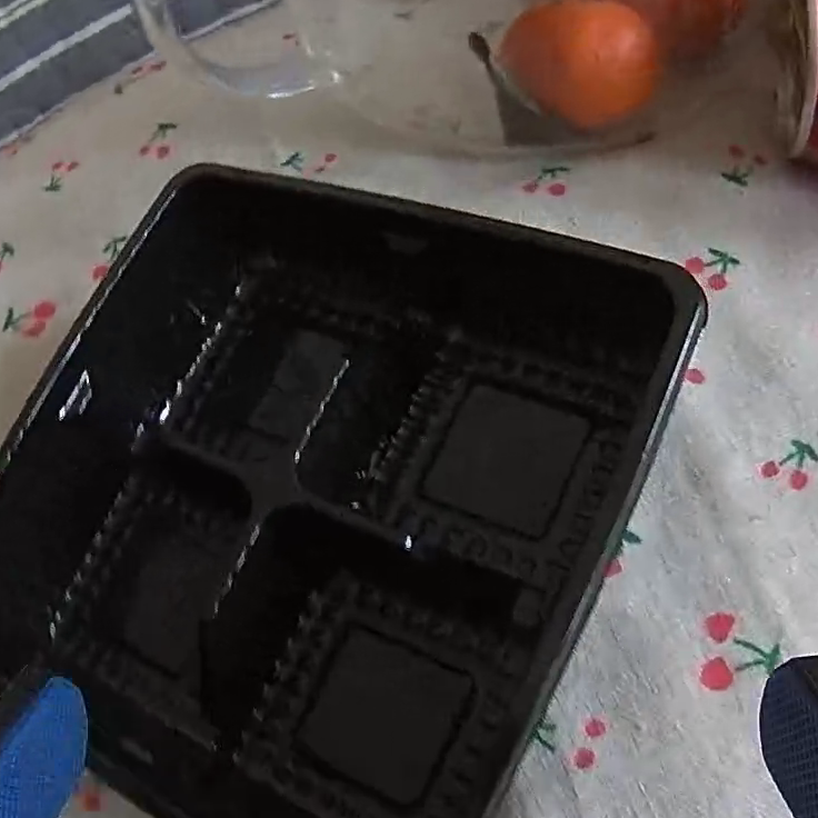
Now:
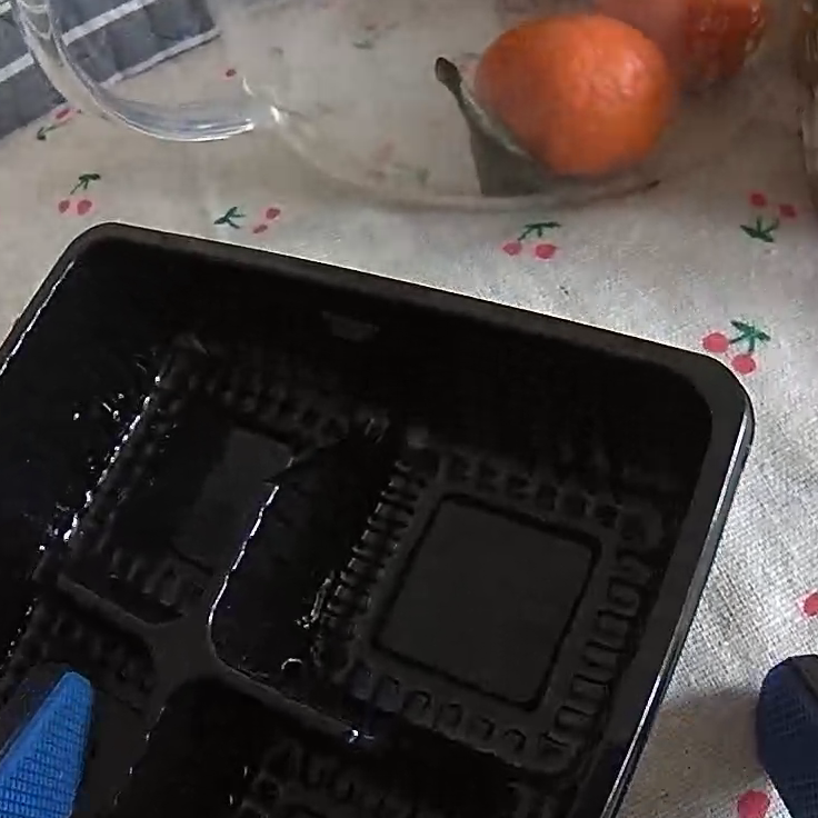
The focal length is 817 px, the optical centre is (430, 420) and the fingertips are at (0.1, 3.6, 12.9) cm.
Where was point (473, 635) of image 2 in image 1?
[496, 485]
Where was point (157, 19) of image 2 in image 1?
out of view
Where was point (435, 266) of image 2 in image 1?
[466, 200]
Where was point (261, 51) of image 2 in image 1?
[317, 18]
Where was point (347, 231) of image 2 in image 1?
[392, 173]
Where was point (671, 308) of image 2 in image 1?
[659, 237]
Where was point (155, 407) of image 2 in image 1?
[234, 315]
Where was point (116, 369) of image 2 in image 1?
[203, 283]
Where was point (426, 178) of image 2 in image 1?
[458, 129]
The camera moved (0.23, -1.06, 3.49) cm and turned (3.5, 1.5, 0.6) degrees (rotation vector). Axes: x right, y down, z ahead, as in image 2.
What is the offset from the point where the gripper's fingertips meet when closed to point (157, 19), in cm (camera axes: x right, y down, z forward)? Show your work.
Match in image 1: out of view, so can't triangulate
Estimated depth ≈ 20.7 cm
Right of the camera ≈ -7.9 cm
Down from the camera ≈ -11.6 cm
From the fingertips = (right, down, depth) - fingertips = (-7.9, -11.6, 20.7) - (0.1, 3.6, 12.9) = (-8.0, -15.2, 7.8) cm
Is that point where the fingertips would close? no
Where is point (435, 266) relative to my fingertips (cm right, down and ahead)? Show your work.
Match in image 1: (466, 200)
Lens distortion: too large to triangulate
Estimated depth ≈ 15.6 cm
Right of the camera = (x - centre x) · depth / focal length = (435 - 430) · 15.6 / 817 = 0.1 cm
Down from the camera = (y - centre y) · depth / focal length = (266 - 420) · 15.6 / 817 = -2.9 cm
From the fingertips = (right, down, depth) - fingertips = (0.1, -2.9, 15.6) - (0.1, 3.6, 12.9) = (0.0, -6.5, 2.7) cm
Is that point where the fingertips would close? no
